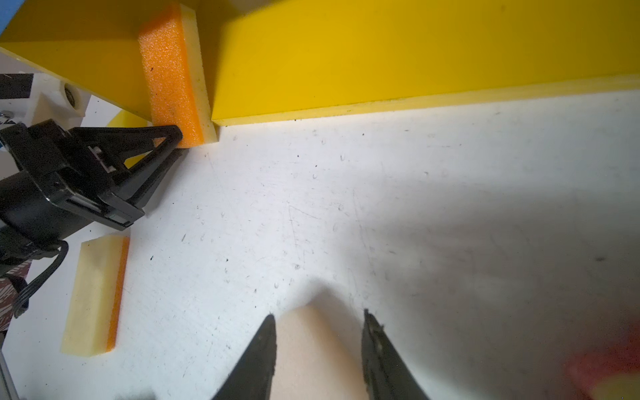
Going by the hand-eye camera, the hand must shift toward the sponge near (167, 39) up.
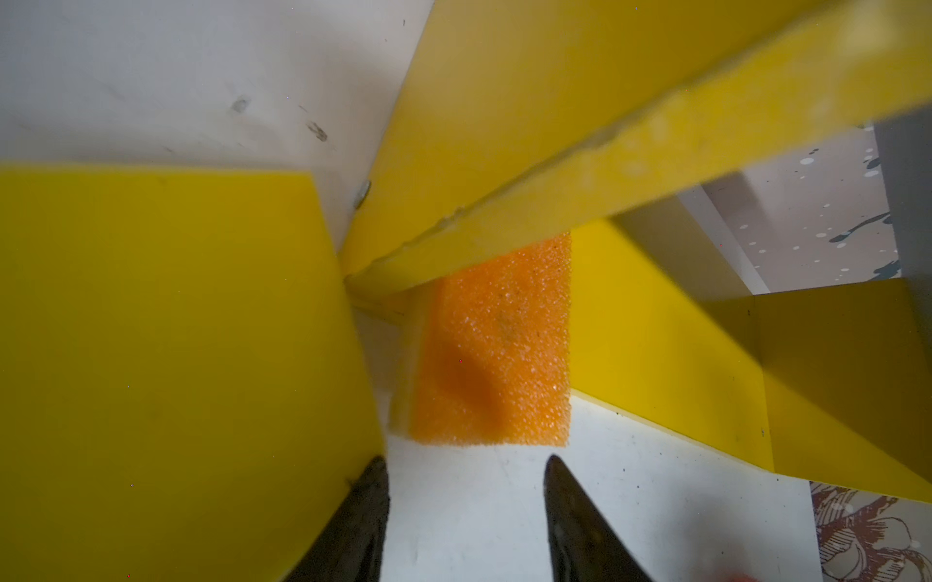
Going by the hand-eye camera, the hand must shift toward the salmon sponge up.
